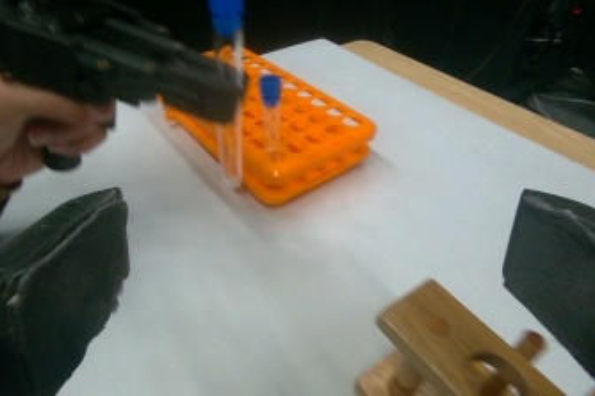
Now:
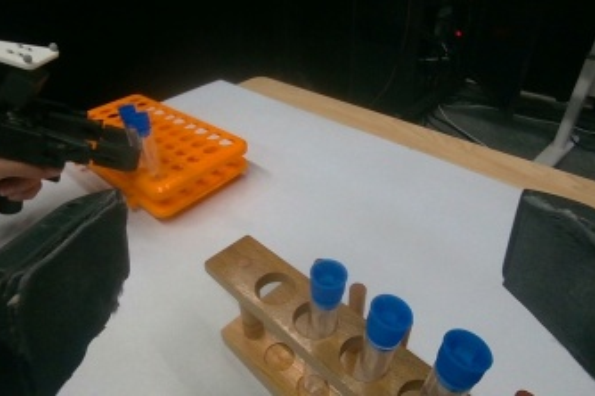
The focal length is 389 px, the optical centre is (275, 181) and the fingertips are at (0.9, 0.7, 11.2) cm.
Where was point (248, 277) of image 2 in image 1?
[448, 353]
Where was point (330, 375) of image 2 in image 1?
out of view
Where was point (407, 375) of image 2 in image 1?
out of view
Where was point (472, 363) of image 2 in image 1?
out of view
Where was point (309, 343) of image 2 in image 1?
out of view
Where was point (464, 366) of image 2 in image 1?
out of view
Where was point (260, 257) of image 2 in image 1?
[459, 321]
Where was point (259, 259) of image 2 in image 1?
[457, 324]
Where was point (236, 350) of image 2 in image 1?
out of view
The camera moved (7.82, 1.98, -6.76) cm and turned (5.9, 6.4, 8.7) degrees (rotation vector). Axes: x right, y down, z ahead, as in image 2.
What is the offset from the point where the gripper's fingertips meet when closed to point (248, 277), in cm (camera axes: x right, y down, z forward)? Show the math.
In image 1: (448, 353)
Lens distortion: small
With the camera's turn undone = (448, 353) rotated by (-5.9, -6.4, -8.7) degrees = (432, 368)
Disparity in x = 432 - 248 = 184 px
Pixels from centre = 432 - 275 = 157 px
Depth = (focal length * move right - pixels from centre * move ahead) / disparity = (389 * 7.82 - 157 * (-6.76)) / 184 = (3041.98 - (-1061.32)) / 184 = 4103.3 / 184 = 22.3 cm
Right of the camera = (x - centre x) * depth / focal length = (248 - 275) * 22.3 / 389 = -1.5 cm
Down from the camera = (y - centre y) * depth / focal length = (277 - 181) * 22.3 / 389 = 5.5 cm
From the fingertips = (right, down, depth) - fingertips = (-1.5, 5.5, 22.3) - (0.9, 0.7, 11.2) = (-2.4, 4.8, 11.1) cm
Between the fingers? no
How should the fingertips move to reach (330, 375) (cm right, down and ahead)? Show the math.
In image 1: out of view, so can't triangulate
Estimated depth: about 17.3 cm
Right of the camera = (x - centre x) * depth / focal length = (330 - 275) * 17.3 / 389 = 2.4 cm
Down from the camera = (y - centre y) * depth / focal length = (375 - 181) * 17.3 / 389 = 8.6 cm
From the fingertips = (right, down, depth) - fingertips = (2.4, 8.6, 17.3) - (0.9, 0.7, 11.2) = (1.5, 7.9, 6.1) cm
Between the fingers? no
